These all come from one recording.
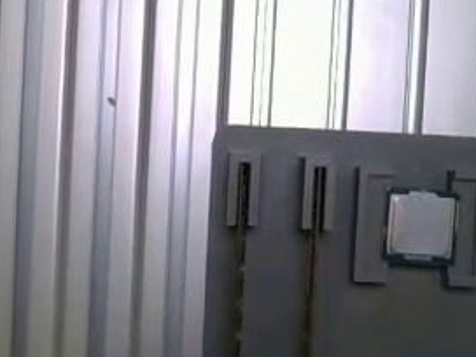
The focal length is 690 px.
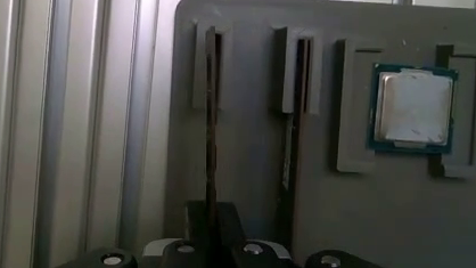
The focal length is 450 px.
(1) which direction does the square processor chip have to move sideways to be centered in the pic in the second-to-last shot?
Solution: Left
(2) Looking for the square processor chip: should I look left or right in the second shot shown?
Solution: Right
